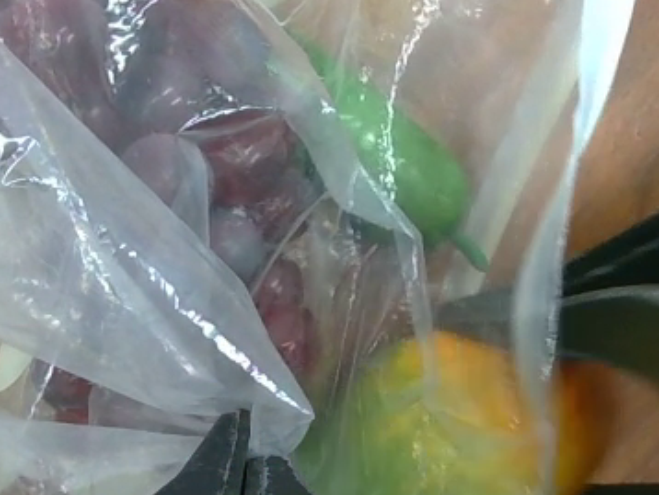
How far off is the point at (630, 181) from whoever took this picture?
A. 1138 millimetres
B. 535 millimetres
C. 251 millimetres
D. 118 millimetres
C
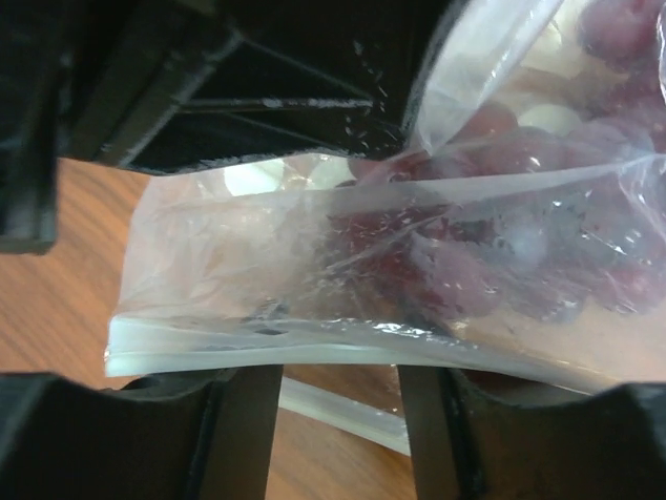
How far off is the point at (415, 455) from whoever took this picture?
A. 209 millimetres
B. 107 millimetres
B
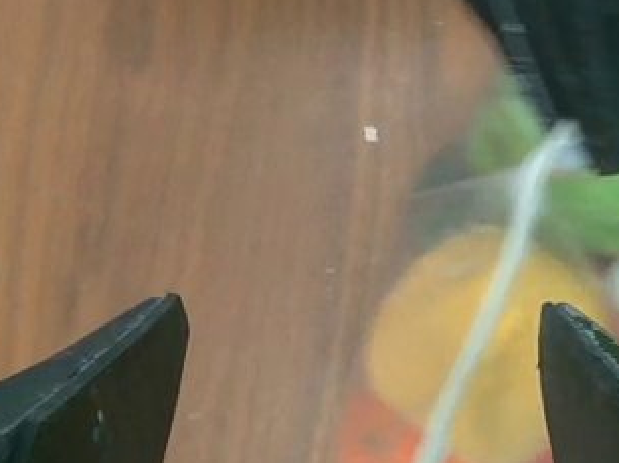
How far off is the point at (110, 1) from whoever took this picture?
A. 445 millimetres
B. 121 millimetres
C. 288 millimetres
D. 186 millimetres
A
